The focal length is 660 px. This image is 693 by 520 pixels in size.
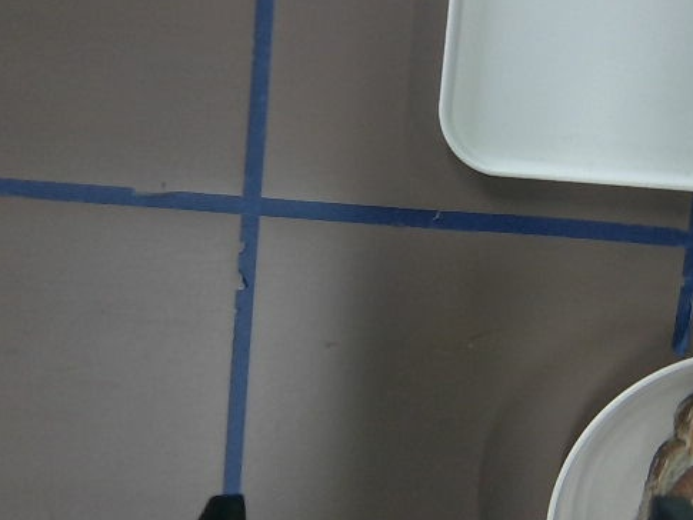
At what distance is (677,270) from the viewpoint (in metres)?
0.346

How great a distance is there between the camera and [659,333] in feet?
1.152

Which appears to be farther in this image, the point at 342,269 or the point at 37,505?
the point at 37,505

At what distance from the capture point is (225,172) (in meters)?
0.364

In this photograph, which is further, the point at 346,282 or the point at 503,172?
the point at 346,282

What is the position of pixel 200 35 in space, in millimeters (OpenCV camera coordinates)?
(-76, -119, 358)

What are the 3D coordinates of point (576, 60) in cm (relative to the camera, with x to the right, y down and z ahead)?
(11.9, -10.3, 33.9)

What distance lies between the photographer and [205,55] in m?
0.359

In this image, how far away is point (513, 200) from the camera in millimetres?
351

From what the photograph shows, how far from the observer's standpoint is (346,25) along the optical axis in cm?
35.0

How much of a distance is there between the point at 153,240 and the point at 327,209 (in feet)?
0.319

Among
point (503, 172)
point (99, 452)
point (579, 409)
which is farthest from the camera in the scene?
point (99, 452)

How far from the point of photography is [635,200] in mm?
345

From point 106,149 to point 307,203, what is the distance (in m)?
0.112

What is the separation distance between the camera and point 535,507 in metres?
0.366

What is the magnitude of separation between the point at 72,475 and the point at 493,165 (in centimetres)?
29.5

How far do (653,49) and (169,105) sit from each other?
0.256m

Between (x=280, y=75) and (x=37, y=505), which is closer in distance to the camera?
(x=280, y=75)

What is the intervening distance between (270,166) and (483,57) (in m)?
0.126

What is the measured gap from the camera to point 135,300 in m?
0.375

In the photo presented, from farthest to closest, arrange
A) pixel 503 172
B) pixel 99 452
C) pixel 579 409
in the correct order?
pixel 99 452
pixel 579 409
pixel 503 172

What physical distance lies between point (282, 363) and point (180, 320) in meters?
0.061

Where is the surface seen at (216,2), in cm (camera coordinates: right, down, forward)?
(-6.8, -13.5, 35.5)
